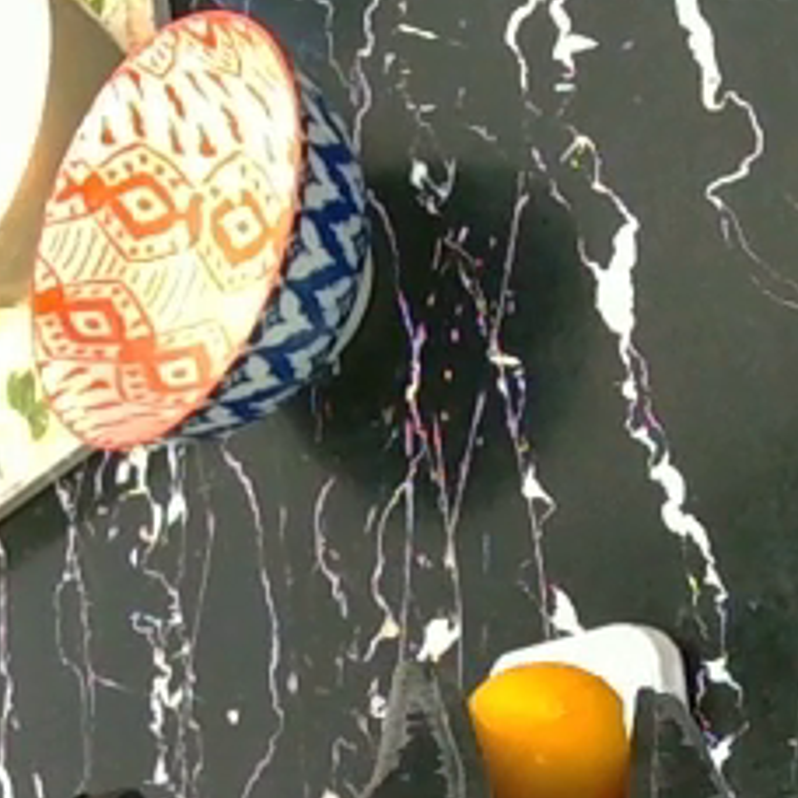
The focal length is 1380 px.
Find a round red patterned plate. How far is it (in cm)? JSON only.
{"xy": [173, 204], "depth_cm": 40.6}
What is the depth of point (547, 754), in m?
0.126
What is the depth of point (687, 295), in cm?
31.7
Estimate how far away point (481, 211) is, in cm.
36.3
